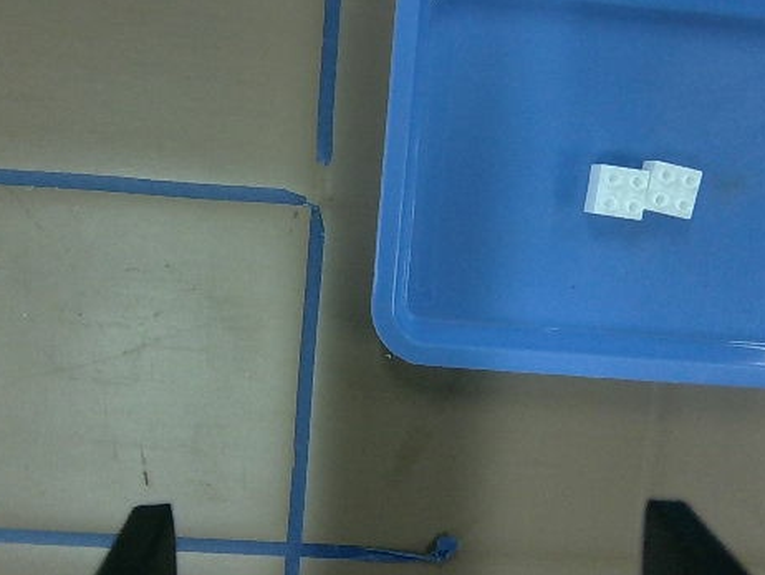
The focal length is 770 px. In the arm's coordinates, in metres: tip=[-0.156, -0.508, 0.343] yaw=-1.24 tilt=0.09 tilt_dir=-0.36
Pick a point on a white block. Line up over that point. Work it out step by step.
White block: at (616, 194)
Where the gripper would land: (347, 298)
Offset right in the image: about 0.174 m
Offset up in the image: about 0.065 m
Image right, in the arm's axes = (cos(yaw), sin(yaw)) = (cos(-1.24), sin(-1.24)) = (0.325, -0.946)
Image up, in the arm's axes = (-sin(yaw), cos(yaw)) = (0.946, 0.325)
Move = offset right * image right + offset up * image up = 0.174 * (0.325, -0.946) + 0.065 * (0.946, 0.325) = (0.118, -0.143) m
New position = tip + move = (-0.156, -0.508) + (0.118, -0.143) = (-0.038, -0.651) m
Length of the move = sqrt(0.118^2 + (-0.143)^2) = 0.185 m
Lined up to begin with (within 0.02 m)? 0.185 >= 0.02, so no
